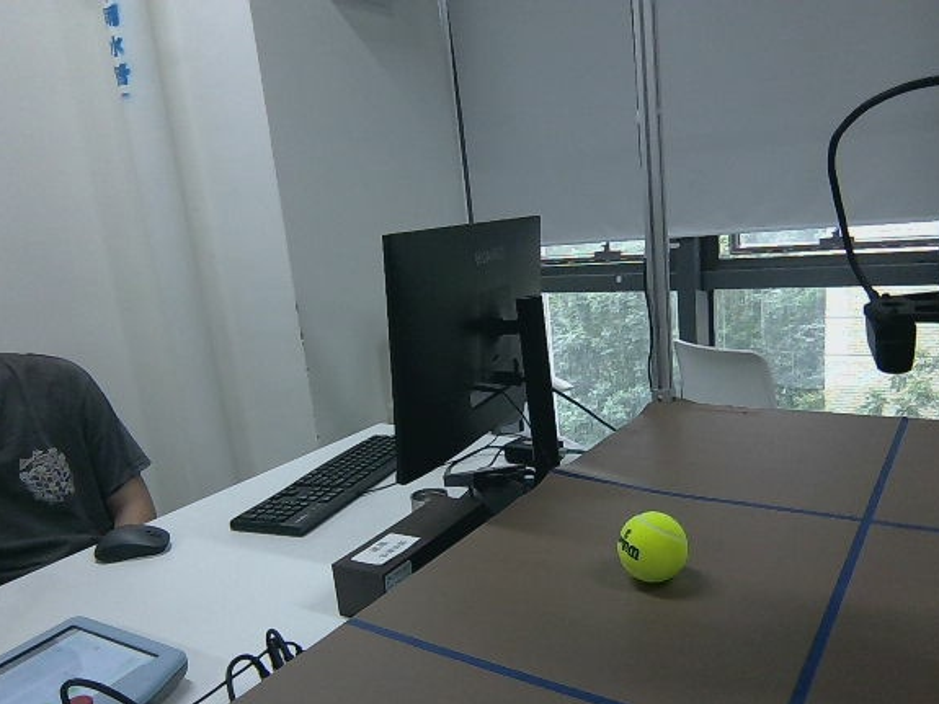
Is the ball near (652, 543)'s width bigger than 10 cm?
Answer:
No.
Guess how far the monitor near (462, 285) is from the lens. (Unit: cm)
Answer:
Its depth is about 106.7 cm.
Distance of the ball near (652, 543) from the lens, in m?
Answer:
About 0.723 m.
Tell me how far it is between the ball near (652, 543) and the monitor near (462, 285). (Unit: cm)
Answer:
roughly 49.9 cm
